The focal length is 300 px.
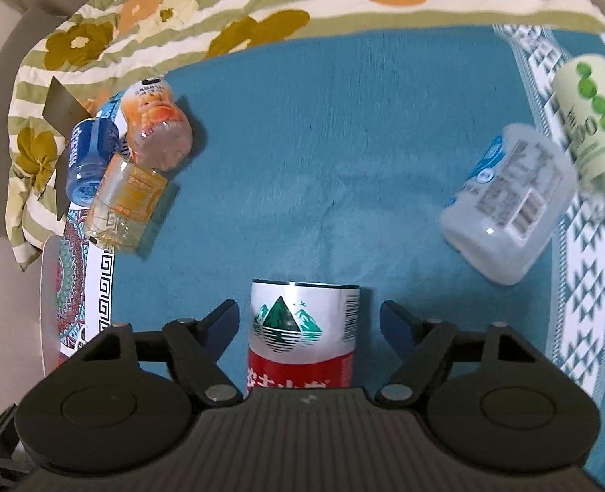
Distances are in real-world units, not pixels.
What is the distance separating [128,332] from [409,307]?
0.527 feet

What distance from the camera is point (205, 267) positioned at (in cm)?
23.6

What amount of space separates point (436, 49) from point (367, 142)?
113 millimetres

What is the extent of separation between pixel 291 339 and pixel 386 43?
243 millimetres

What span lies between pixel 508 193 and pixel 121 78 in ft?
3.095

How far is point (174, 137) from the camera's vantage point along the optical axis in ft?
0.739

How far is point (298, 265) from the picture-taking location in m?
0.210

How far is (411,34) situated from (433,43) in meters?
0.022

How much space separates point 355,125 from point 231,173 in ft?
0.350

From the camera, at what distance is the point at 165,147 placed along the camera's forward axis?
227 millimetres

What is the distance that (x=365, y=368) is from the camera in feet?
0.609

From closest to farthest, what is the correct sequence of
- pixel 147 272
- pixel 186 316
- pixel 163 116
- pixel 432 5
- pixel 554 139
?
1. pixel 554 139
2. pixel 163 116
3. pixel 186 316
4. pixel 147 272
5. pixel 432 5

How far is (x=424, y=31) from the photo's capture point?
0.659 ft

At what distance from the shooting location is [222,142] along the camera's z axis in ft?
0.806

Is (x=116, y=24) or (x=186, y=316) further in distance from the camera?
(x=116, y=24)

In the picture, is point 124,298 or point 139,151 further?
point 124,298

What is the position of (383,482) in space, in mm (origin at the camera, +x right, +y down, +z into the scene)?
(12, 37, 34)

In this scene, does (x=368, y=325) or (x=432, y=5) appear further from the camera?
(x=432, y=5)

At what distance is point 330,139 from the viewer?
0.701ft

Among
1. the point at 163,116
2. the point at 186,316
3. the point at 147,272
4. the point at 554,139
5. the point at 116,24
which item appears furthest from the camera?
the point at 116,24

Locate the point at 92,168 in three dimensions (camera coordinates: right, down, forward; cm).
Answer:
(-21.3, -7.5, 24.1)

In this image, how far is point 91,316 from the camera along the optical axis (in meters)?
0.286

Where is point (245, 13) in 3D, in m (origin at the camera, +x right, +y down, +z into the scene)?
(-0.133, -0.531, 0.524)
